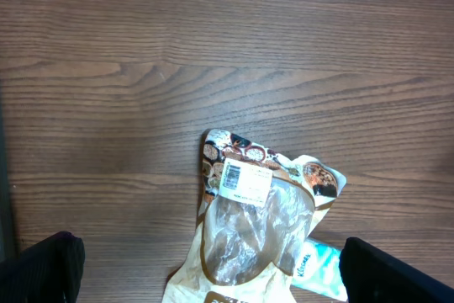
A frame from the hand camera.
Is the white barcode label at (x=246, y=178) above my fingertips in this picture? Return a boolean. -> True
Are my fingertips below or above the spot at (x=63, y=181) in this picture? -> Below
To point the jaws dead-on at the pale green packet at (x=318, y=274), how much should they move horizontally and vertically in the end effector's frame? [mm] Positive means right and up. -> 121, -184
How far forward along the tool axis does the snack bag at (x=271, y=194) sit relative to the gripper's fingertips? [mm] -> 155
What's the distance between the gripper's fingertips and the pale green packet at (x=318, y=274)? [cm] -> 26.3
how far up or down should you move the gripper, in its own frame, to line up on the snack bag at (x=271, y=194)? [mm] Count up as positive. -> -84
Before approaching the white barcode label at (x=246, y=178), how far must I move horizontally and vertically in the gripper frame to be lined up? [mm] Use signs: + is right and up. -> 36, -69
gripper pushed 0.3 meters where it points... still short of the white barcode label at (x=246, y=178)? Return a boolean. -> False
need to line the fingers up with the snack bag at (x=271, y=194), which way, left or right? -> right
